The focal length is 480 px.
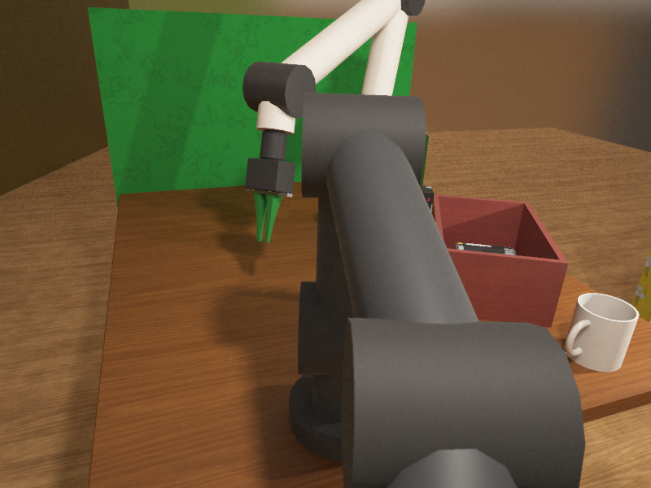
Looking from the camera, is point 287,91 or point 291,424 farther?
point 287,91

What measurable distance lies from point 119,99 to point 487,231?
0.980m

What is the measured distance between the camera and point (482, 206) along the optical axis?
3.380 feet

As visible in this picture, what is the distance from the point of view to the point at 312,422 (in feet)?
1.775

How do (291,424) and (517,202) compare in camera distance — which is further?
(517,202)

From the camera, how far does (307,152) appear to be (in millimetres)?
434

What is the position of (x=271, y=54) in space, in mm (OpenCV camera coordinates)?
(-150, -528, 1329)

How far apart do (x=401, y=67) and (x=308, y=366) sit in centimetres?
120.7

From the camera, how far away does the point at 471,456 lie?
0.228m

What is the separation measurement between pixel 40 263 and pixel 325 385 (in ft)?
7.384

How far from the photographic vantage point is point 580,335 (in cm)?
70.1

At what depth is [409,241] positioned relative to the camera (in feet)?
1.074

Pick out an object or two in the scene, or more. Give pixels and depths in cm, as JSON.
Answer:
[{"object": "mug", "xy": [599, 333], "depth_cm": 67.8}]

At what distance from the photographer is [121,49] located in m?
1.205

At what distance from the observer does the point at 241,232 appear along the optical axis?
3.685ft

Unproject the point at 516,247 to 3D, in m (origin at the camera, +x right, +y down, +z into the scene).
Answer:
(0.415, 0.008, 1.042)

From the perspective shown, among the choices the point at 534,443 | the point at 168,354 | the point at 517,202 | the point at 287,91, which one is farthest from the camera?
the point at 517,202

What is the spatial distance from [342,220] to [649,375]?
0.593 meters
